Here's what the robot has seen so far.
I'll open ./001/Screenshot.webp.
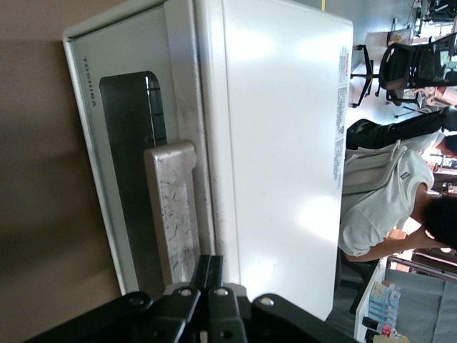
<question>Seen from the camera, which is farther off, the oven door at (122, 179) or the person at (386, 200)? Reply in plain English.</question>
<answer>Comparing the oven door at (122, 179) with the person at (386, 200), the object at greater depth is the person.</answer>
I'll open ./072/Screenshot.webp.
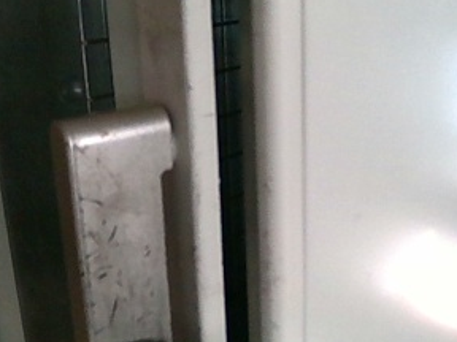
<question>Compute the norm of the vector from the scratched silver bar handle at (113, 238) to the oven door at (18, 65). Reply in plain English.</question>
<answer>From the scratched silver bar handle at (113, 238) to the oven door at (18, 65) it is 3.9 in.</answer>
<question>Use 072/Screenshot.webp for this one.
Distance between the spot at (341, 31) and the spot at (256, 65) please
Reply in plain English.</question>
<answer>As the crow flies, the spot at (341, 31) to the spot at (256, 65) is 1.3 in.</answer>
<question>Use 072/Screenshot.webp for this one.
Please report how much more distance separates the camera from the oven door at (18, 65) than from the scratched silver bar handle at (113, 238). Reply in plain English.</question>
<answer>Subtracting the depth of the scratched silver bar handle at (113, 238) from that of the oven door at (18, 65) gives 2.8 in.</answer>
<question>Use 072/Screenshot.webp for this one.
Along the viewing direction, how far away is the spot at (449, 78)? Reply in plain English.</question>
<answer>Measured from the camera, the spot at (449, 78) is 9.2 in away.</answer>
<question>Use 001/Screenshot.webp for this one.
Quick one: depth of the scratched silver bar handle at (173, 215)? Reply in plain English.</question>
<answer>The scratched silver bar handle at (173, 215) is at a depth of 6.1 in.</answer>
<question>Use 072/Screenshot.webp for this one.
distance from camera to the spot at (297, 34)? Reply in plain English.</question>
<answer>The spot at (297, 34) appears at a camera distance of 5.9 in.</answer>
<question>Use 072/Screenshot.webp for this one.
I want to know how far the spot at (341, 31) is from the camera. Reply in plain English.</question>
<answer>The estimated depth of the spot at (341, 31) from the camera is 6.5 in.</answer>
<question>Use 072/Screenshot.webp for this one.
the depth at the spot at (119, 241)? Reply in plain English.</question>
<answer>Seen from the camera, the spot at (119, 241) lies at a depth of 5.6 in.</answer>
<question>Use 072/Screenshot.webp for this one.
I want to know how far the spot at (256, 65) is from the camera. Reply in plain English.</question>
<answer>The distance from the camera to the spot at (256, 65) is 5.7 in.</answer>
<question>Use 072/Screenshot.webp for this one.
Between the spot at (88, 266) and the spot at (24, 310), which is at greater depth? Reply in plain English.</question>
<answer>Between the spot at (24, 310) and the spot at (88, 266), the one that lies farther from the camera is the spot at (24, 310).</answer>
